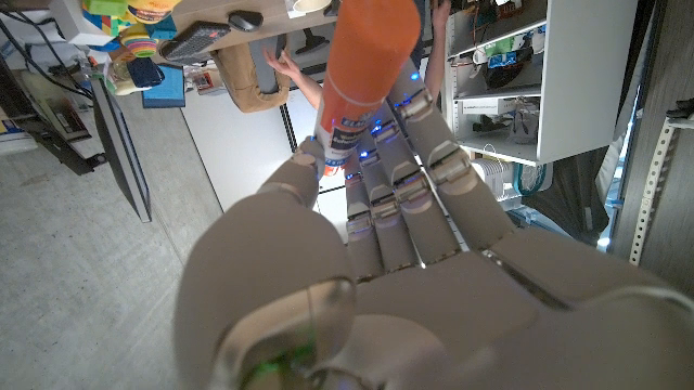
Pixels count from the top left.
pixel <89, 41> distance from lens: 54 centimetres
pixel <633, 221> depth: 154 centimetres
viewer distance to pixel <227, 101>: 196 centimetres
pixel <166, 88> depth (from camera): 129 centimetres
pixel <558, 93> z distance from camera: 119 centimetres
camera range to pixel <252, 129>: 205 centimetres
